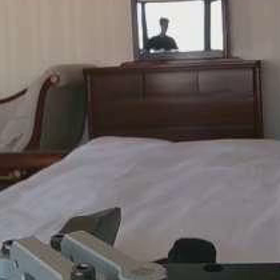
> Find the difference in distance from the camera, pixel (162, 175) versus the shirt at (189, 248).
A: 0.95 m
B: 0.66 m
C: 0.47 m
B
> Compare pixel (231, 160) with pixel (167, 127): which one is closer to the camera?
A: pixel (231, 160)
B: pixel (167, 127)
A
> How far does the camera sit from pixel (98, 60)?
A: 16.89 m
B: 3.85 m
C: 8.07 m
B
> Which is more close to camera, pixel (224, 11) or pixel (57, 171)?
A: pixel (57, 171)
B: pixel (224, 11)
A
> depth of pixel (276, 115)
A: 3.58 m
B: 6.80 m
A
> Please give distance of pixel (57, 171) from the shirt at (189, 248).
A: 0.52 m
B: 1.55 m
C: 0.30 m
D: 0.90 m
D
